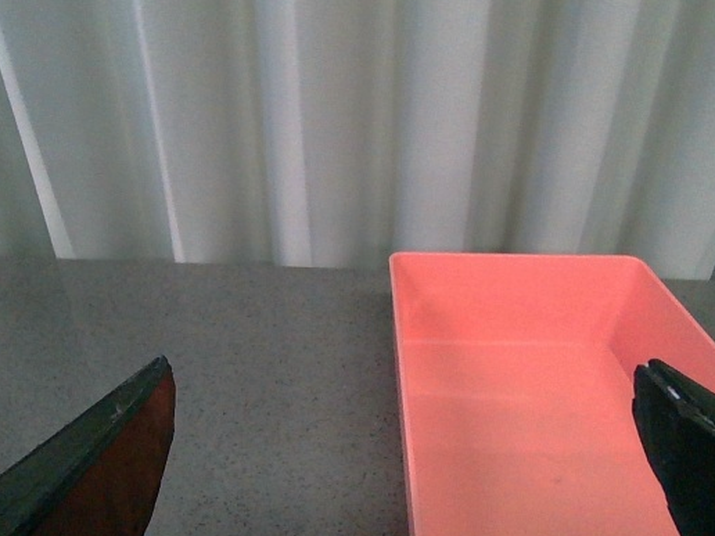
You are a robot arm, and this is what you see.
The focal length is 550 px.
Question: Depth reading at the point at (628,35) in inches?
Answer: approximately 21.4 inches

Question: Measure the straight-line distance from the pink bin seen at (528,410) to the point at (21,258). Give it in inches.
Answer: approximately 25.8 inches

Question: Find the depth of the point at (75,159). Give it in inches.
Answer: approximately 26.0 inches

Question: The point at (699,481) nearer to the lens than the pink bin seen at (528,410)? (Y/N)
Answer: Y

Question: For the point at (252,394) and the point at (21,258), whose distance to the camera is larger?
Answer: the point at (21,258)

Question: How far away from the viewer does the point at (308,337) sit in inches?
Answer: approximately 22.9 inches

Question: Please compute the straight-line distance between the point at (628,35) and the point at (699,481). Give it in inches.
Answer: approximately 22.5 inches

